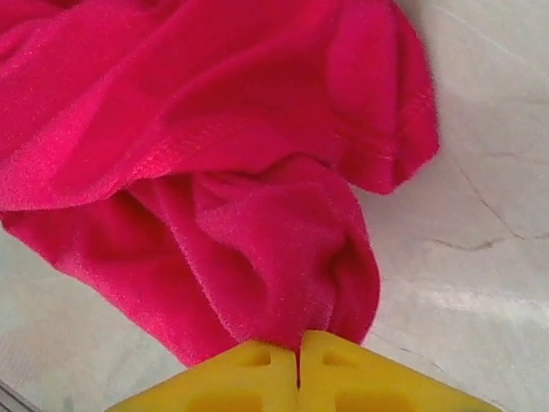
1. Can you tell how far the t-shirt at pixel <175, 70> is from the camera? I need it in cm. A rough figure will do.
16 centimeters
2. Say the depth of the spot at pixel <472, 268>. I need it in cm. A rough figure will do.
18 centimeters
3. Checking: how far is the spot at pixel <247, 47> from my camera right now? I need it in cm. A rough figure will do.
16 centimeters
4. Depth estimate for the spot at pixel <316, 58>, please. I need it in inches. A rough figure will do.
6 inches
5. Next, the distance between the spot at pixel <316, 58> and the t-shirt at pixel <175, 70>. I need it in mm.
44 millimeters
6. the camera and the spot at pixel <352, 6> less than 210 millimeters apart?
yes
